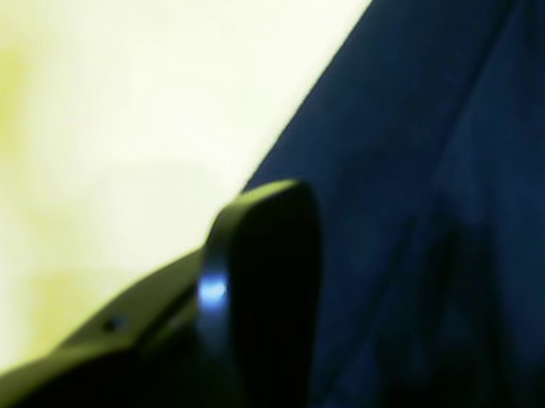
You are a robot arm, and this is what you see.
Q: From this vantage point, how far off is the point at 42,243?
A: Around 178mm
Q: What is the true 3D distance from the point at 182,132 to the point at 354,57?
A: Around 47mm
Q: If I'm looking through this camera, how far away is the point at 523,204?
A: Around 182mm
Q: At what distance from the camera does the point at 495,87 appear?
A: Around 180mm
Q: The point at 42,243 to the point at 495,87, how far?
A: Around 119mm
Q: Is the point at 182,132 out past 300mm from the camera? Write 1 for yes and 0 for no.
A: 0
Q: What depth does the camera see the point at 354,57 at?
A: Around 179mm
